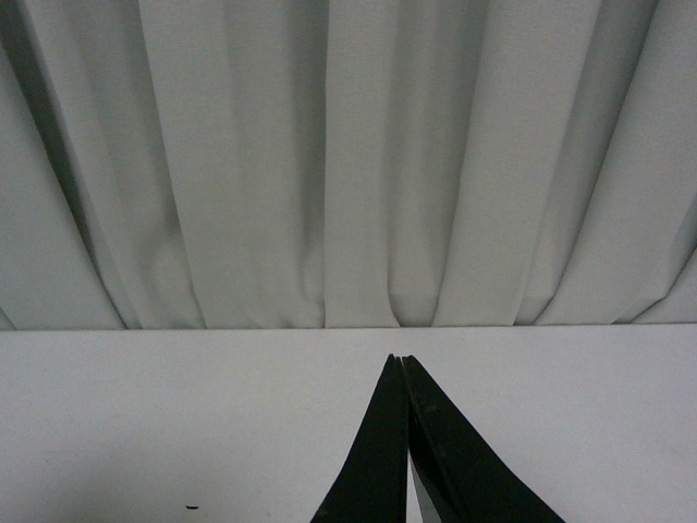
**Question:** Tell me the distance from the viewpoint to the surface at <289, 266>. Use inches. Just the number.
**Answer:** 18.4

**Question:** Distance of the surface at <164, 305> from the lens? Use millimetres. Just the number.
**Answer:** 517

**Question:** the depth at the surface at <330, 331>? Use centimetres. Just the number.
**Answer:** 53.2

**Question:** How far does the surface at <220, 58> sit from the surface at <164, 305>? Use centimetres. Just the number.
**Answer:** 30.3

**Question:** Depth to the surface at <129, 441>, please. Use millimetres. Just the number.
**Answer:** 400

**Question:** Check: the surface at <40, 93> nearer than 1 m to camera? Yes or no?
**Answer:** yes

